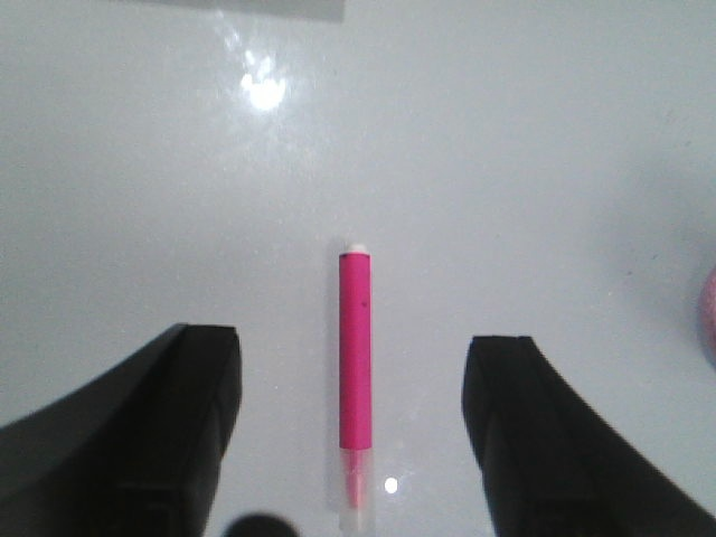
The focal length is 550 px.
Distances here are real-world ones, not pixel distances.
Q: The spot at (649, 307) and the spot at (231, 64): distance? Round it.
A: 26 cm.
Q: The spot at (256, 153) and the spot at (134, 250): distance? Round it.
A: 8 cm.
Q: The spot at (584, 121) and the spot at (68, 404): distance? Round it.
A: 30 cm.
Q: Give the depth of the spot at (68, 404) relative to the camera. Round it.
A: 8 cm.
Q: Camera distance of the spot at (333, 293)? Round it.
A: 29 cm.
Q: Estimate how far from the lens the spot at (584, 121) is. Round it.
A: 31 cm.
